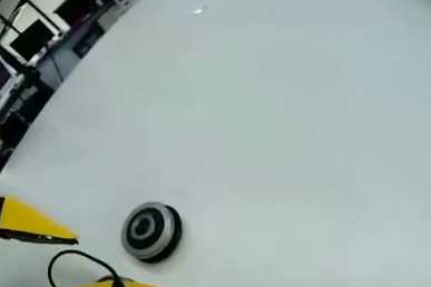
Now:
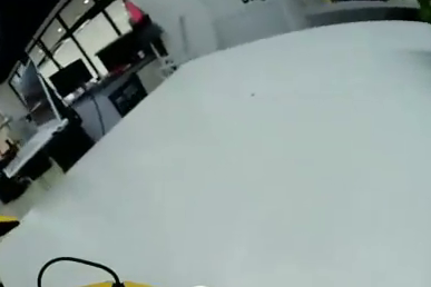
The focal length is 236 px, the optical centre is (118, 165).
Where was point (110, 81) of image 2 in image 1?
[72, 34]
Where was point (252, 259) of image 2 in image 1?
[212, 166]
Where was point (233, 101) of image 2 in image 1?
[184, 18]
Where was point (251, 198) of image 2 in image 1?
[205, 100]
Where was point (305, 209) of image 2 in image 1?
[271, 101]
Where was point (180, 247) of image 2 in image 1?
[132, 167]
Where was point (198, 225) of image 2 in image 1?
[149, 139]
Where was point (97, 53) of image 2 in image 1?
[55, 11]
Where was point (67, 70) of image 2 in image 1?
[27, 33]
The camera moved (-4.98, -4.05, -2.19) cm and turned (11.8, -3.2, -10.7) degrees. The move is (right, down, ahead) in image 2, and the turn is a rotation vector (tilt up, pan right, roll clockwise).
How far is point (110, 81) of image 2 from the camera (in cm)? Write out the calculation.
Match in image 1: (72, 34)
Lens distortion: too large to triangulate
Estimated depth ≈ 221.6 cm
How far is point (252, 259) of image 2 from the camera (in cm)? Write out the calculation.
Match in image 1: (212, 166)
Lens distortion: too large to triangulate
Estimated depth ≈ 18.6 cm
